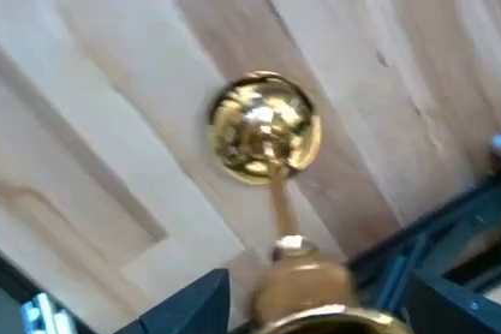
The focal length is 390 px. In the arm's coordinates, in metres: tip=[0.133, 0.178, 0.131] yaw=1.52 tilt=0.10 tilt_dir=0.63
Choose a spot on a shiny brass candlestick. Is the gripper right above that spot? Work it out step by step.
Shiny brass candlestick: at (270, 156)
Where the gripper would land: (325, 282)
Error right in the image ≈ -0.012 m
Error up in the image ≈ -0.004 m
Image right, in the arm's axes = (cos(yaw), sin(yaw)) = (cos(1.52), sin(1.52)) = (0.051, 0.999)
Image up, in the arm's axes = (-sin(yaw), cos(yaw)) = (-0.999, 0.051)
Move = error right × image right + error up × image up = -0.012 × (0.051, 0.999) + (-0.004) × (-0.999, 0.051) = (0.003, -0.012) m
Target = tip + move = (0.133, 0.178) + (0.003, -0.012) = (0.136, 0.166) m
Length of the move = √(0.003² + (-0.012)²) = 0.012 m
Lined up (within 0.02 m)? 0.012 < 0.02, so yes
